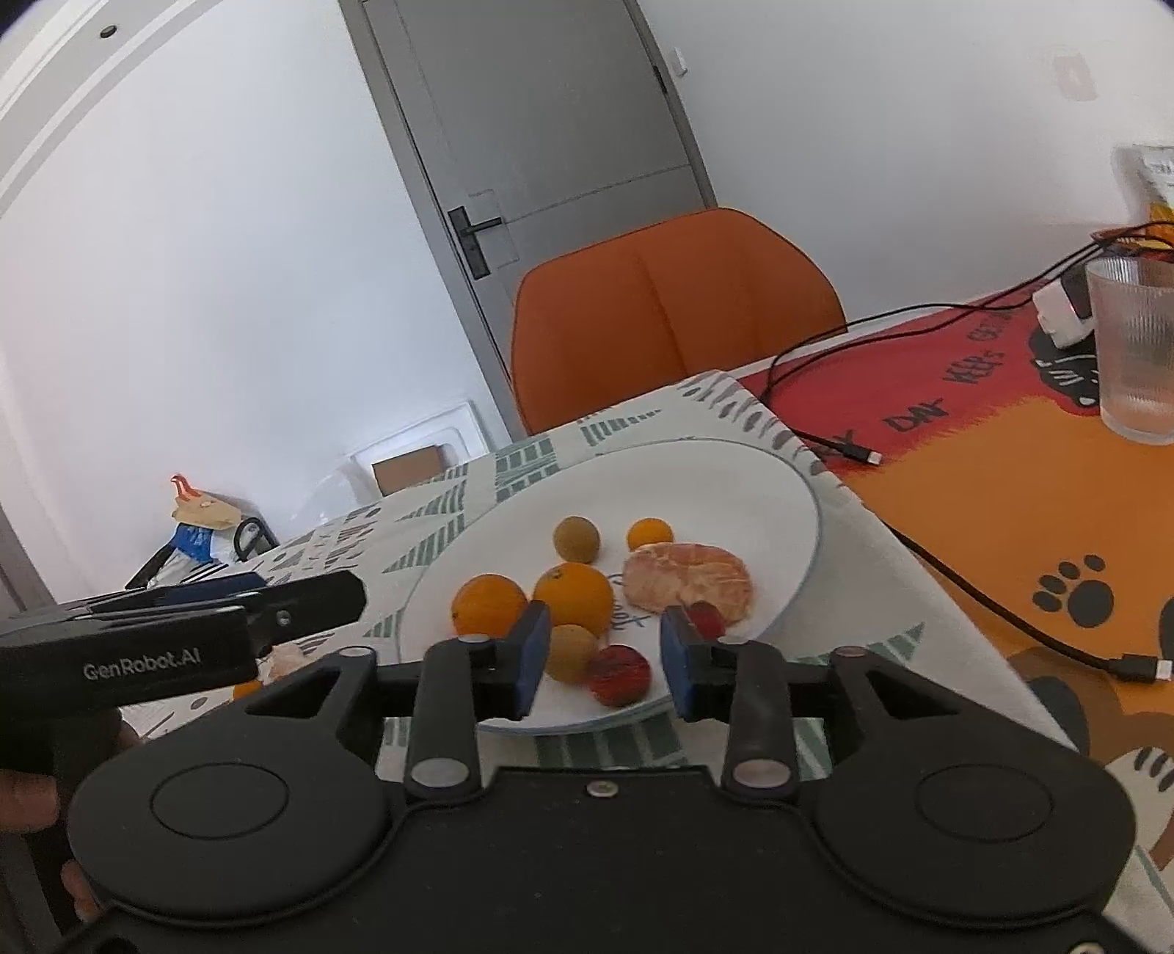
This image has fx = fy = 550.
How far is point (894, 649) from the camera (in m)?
0.183
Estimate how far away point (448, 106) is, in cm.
132.6
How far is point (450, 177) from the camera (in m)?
1.423
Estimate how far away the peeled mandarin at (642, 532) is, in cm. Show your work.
Real size ≈ 2.3 cm
Opposite edges: (627, 536), (670, 527)
Apparent size = sqrt((670 - 627)^2 + (536 - 527)^2) = 44 px
Distance from the camera = focal length * real size / apparent size = 550 * 2.3 / 44 = 28.8 cm
